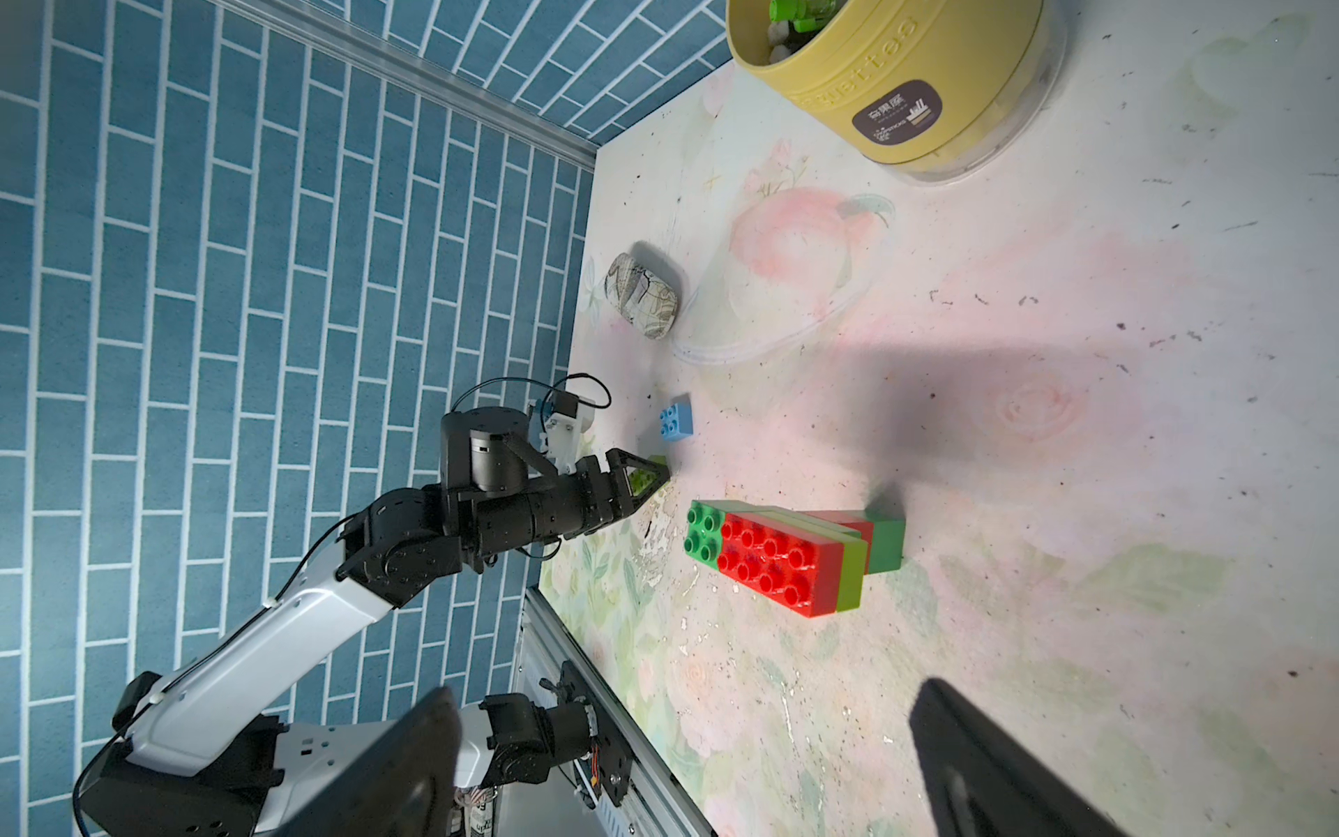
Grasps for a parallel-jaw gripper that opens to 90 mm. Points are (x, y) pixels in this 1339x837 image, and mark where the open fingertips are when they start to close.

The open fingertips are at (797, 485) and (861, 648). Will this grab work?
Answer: Yes

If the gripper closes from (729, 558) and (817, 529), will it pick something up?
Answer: No

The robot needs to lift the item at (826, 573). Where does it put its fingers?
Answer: [[766, 611], [771, 479]]

